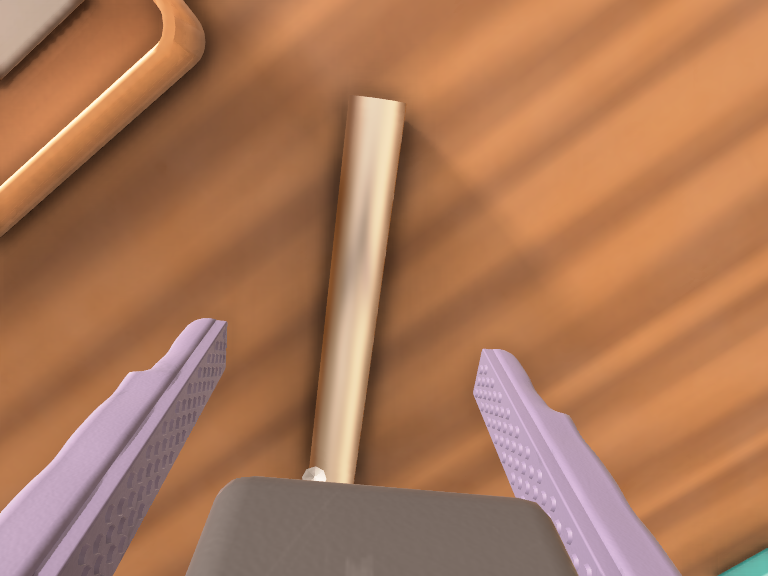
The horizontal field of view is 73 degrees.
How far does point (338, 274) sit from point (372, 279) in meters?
0.012

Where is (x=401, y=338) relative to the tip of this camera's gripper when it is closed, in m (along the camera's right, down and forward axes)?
(0.017, -0.002, 0.046)

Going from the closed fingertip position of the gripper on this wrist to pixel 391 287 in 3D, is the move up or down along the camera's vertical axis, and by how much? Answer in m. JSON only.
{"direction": "up", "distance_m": 0.023}

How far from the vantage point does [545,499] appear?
10.8 centimetres

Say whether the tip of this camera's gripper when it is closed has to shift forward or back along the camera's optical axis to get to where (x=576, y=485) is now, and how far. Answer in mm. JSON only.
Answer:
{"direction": "back", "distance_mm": 63}

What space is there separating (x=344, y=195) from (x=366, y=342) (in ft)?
0.181

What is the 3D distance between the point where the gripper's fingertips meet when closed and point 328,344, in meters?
0.030

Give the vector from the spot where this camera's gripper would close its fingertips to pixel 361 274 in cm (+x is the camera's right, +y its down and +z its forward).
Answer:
(0.2, -2.7, 1.7)

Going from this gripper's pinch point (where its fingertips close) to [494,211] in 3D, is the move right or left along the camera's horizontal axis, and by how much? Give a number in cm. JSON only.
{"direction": "right", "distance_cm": 5.2}

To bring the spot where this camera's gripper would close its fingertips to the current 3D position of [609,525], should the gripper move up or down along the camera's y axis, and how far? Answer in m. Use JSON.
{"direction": "down", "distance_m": 0.020}

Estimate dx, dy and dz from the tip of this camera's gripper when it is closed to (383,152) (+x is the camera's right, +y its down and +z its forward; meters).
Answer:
(0.009, -0.068, 0.005)

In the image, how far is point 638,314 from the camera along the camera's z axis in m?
0.214

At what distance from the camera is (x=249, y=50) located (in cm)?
17.8

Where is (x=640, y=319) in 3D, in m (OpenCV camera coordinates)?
(0.106, 0.013, 0.215)

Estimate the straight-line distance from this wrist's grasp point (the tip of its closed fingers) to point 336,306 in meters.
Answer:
0.028

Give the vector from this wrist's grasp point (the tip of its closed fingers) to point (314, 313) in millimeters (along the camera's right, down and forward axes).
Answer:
(-18, -12, 41)

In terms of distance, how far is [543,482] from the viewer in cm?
11.0

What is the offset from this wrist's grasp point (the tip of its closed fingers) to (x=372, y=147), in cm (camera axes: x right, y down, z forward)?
(0.6, -6.9, 0.3)

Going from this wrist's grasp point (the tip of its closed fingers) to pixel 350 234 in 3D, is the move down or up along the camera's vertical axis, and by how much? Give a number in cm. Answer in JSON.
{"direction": "up", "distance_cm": 4.1}

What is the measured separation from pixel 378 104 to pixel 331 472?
141 millimetres
